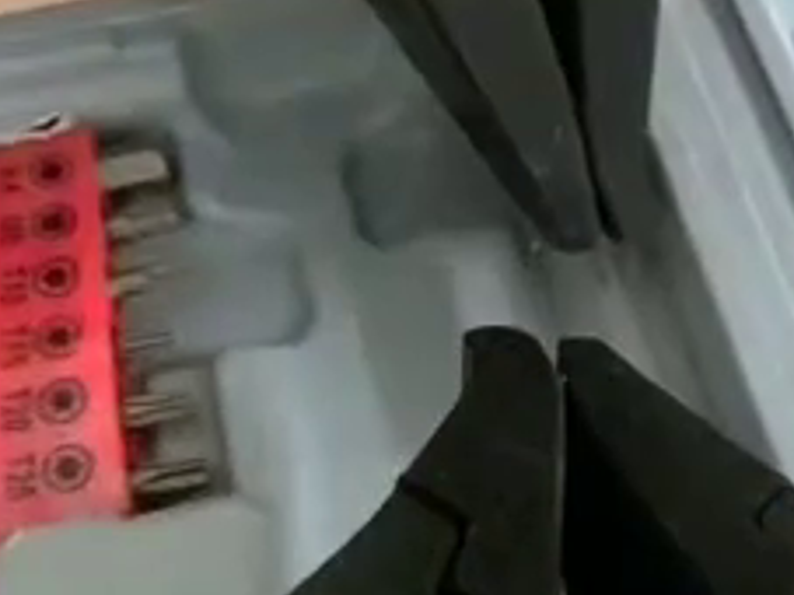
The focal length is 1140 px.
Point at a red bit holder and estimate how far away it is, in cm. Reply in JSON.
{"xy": [47, 232], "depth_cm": 13.3}
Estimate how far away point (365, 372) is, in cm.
13.3
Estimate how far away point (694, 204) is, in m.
0.131
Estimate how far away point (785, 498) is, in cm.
7.3
